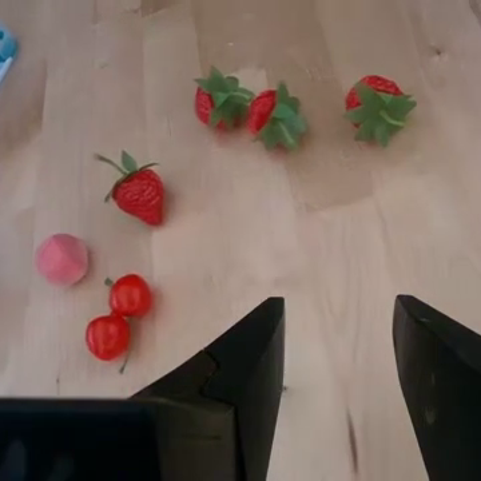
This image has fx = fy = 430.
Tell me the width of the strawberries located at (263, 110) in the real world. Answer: 3.3 centimeters
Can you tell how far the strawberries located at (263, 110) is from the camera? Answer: 25.4 centimeters
